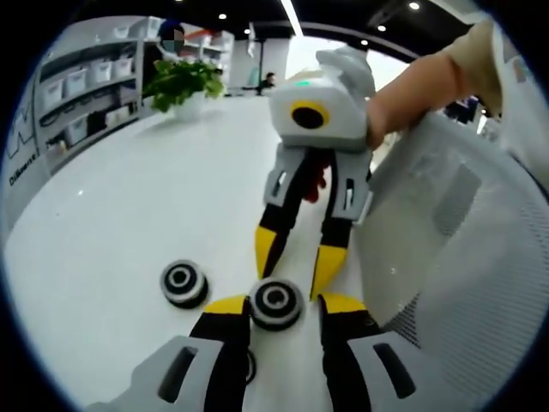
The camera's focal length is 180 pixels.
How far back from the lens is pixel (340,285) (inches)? Around 6.3 inches.
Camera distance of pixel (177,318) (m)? Around 0.117 metres.
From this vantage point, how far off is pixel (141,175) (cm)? Around 28.7 centimetres.
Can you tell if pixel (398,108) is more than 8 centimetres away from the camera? Yep.
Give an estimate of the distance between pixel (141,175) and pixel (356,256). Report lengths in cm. Around 40.0 centimetres.
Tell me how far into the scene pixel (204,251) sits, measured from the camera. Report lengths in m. Around 0.177 metres.
